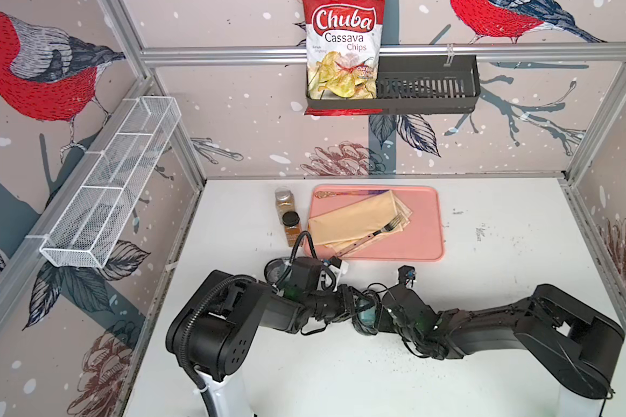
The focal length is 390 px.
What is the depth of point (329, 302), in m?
0.85
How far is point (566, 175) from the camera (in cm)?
125.3
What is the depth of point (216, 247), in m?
1.08
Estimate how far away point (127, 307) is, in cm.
91.8
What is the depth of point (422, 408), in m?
0.81
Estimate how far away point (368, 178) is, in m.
1.27
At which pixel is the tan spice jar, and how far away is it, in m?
(284, 199), 1.046 m
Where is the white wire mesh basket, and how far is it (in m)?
(141, 127), 0.910 m
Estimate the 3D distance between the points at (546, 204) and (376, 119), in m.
0.56
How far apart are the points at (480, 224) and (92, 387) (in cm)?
99.4
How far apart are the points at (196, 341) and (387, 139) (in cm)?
82.9
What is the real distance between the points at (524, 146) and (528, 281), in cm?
43.5
